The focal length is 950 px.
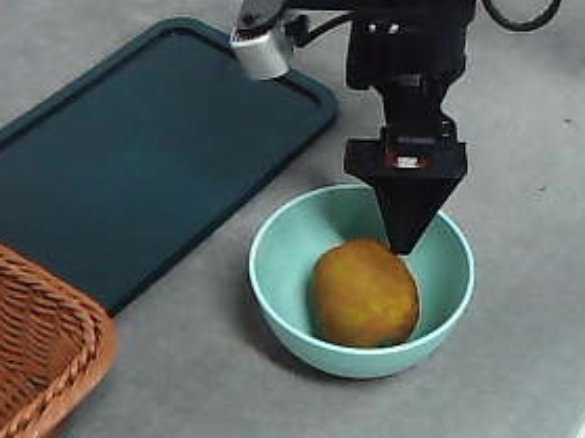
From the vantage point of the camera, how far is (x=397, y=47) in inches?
18.56

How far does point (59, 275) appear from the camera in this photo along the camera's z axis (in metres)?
0.57

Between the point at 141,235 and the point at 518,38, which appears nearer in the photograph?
the point at 141,235

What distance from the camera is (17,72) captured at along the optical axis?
700 mm

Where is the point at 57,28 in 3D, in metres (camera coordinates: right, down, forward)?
(-0.172, -0.140, 0.735)

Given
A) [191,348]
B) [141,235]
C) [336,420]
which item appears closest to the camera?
[336,420]

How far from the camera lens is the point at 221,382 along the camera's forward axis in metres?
0.52

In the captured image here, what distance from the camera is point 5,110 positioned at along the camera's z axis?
0.67m

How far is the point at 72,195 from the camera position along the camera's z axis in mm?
610

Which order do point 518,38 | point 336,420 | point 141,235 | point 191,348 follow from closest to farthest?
1. point 336,420
2. point 191,348
3. point 141,235
4. point 518,38

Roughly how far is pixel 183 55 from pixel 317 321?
10.62 inches

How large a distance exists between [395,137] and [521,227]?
0.14 metres

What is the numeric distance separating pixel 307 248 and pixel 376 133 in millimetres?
143

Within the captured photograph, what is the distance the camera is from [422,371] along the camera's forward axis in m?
0.52

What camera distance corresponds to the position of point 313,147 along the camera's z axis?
2.122 feet

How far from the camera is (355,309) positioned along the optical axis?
1.636ft

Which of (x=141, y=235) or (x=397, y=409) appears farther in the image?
(x=141, y=235)

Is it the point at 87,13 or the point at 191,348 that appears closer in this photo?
the point at 191,348

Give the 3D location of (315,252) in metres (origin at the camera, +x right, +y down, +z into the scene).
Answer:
(0.013, 0.019, 0.549)

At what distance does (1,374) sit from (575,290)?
0.33m

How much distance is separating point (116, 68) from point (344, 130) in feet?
0.56

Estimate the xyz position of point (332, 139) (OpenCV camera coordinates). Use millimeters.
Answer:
(27, -54, 654)

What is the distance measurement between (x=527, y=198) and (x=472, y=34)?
0.17 meters
